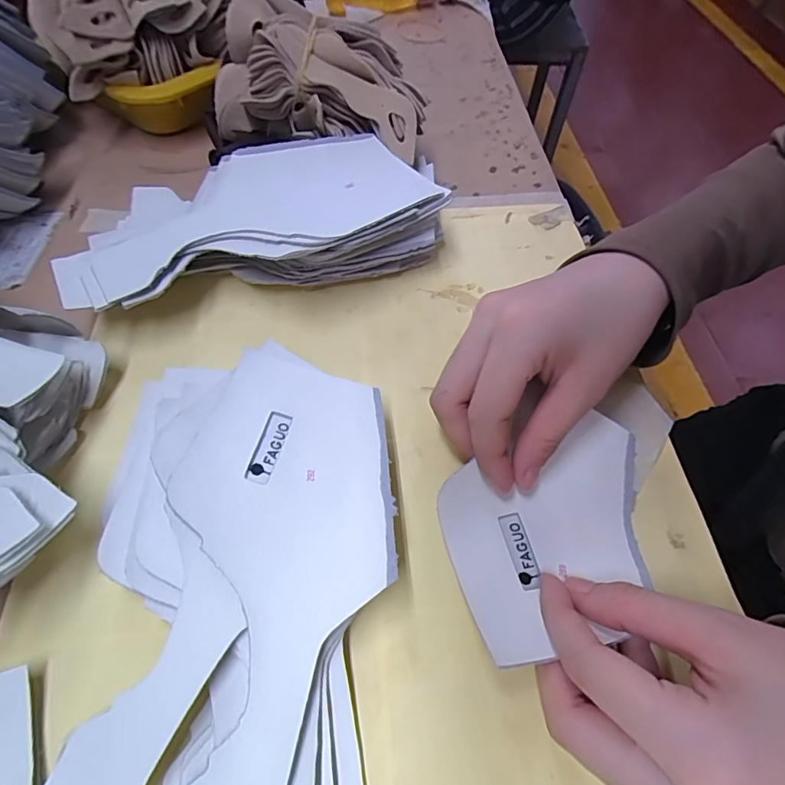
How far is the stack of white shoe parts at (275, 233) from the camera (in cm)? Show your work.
Opposite edges: (52, 261), (439, 215)
Real size ≈ 24.2 cm
Apparent size = sqrt((439 - 52)^2 + (261 - 215)^2) = 390 px
Focal length ≈ 470 px
Distance = focal length * real size / apparent size = 470 * 24.2 / 390 = 29.2 cm
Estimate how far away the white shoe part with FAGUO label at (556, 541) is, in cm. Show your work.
Opposite edges: (439, 525), (633, 442)
Real size ≈ 9.6 cm
Apparent size = sqrt((633 - 439)^2 + (525 - 442)^2) = 211 px
Distance = focal length * real size / apparent size = 470 * 9.6 / 211 = 21.4 cm
